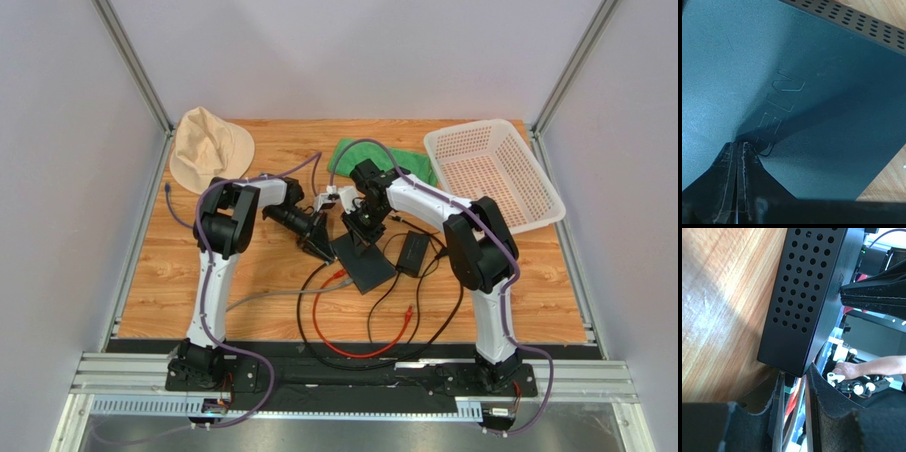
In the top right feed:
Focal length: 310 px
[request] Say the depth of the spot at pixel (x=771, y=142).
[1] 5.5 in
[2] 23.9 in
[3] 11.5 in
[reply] [1]
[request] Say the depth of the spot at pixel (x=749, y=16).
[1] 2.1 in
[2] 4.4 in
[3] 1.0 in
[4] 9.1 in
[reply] [2]
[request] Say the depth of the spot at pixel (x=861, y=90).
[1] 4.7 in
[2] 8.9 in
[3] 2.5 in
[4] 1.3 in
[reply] [1]
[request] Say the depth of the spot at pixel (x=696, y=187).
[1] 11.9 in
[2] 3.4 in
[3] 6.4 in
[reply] [2]
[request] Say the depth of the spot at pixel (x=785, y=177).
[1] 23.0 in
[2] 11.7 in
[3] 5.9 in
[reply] [3]
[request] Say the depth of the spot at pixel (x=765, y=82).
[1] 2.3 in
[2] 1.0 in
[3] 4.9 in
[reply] [3]
